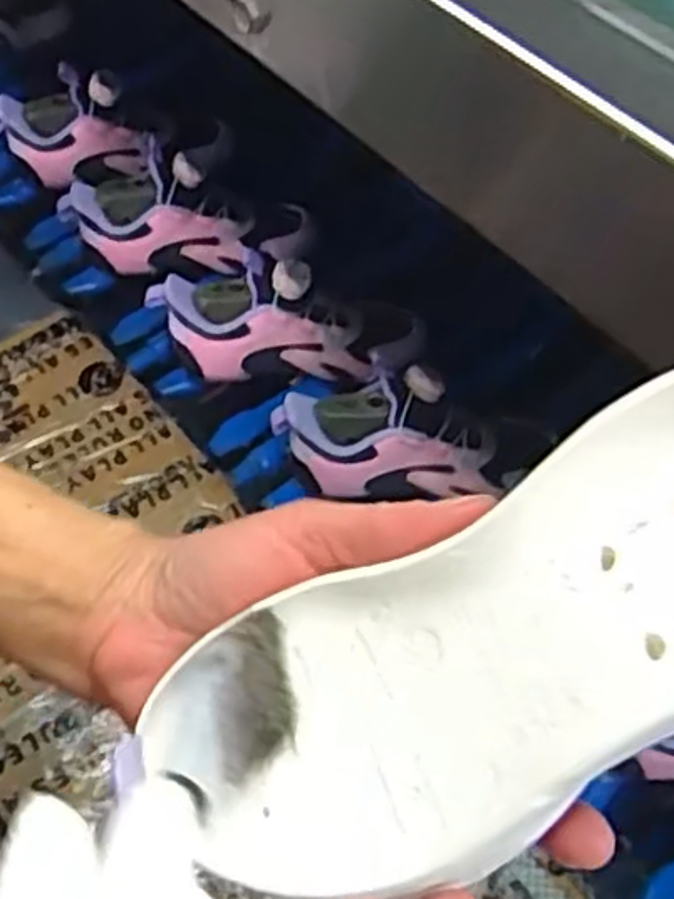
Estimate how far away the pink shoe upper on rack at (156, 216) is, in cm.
81.6
